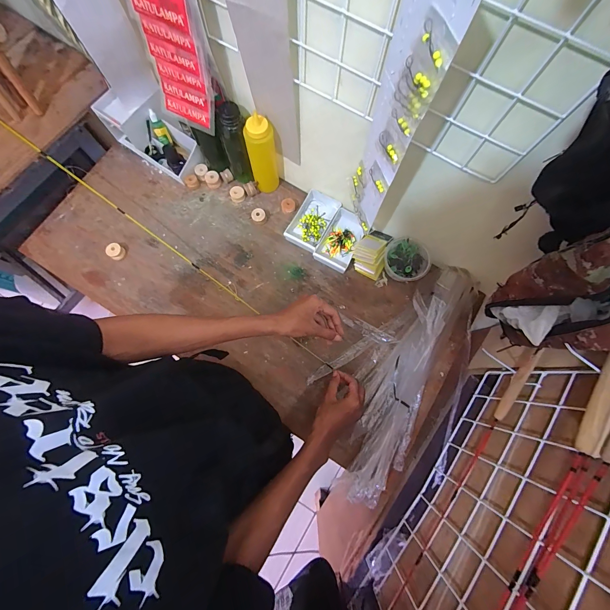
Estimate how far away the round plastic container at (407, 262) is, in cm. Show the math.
Opposite edges: (384, 259), (430, 260)
Actual size ~ 10.7 cm
Apparent size = sqrt((430 - 384)**2 + (260 - 259)**2) = 46 px
Focal length ~ 300 px
Depth = focal length * actual size / apparent size = 300 * 10.7 / 46 = 69.8 cm
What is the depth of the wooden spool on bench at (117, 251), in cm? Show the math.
Opposite edges: (104, 251), (126, 251)
Actual size ~ 5.1 cm
Apparent size = 126 - 104 = 22 px
Depth = focal length * actual size / apparent size = 300 * 5.1 / 22 = 69.5 cm
